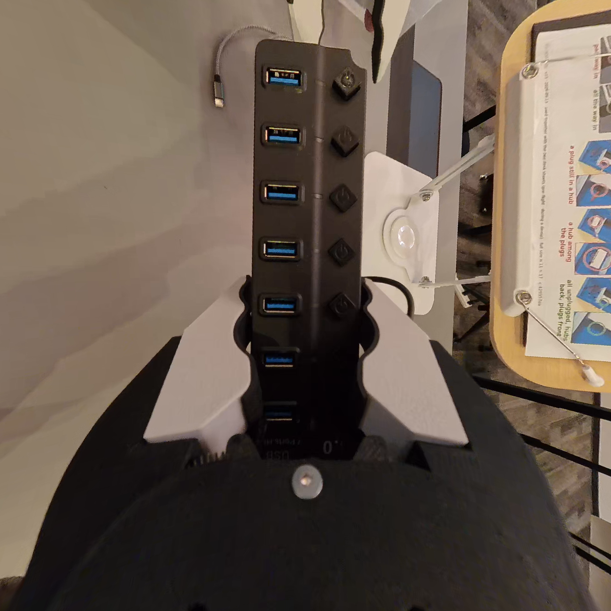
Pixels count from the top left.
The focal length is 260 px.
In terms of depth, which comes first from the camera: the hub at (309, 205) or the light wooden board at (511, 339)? The hub
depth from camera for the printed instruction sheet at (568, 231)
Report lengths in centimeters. 21.5 cm
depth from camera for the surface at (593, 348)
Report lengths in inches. 8.3 in
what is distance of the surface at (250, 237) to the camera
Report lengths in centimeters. 28.4 cm
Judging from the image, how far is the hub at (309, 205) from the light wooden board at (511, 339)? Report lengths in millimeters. 237 mm
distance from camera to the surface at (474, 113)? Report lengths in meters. 1.863 m
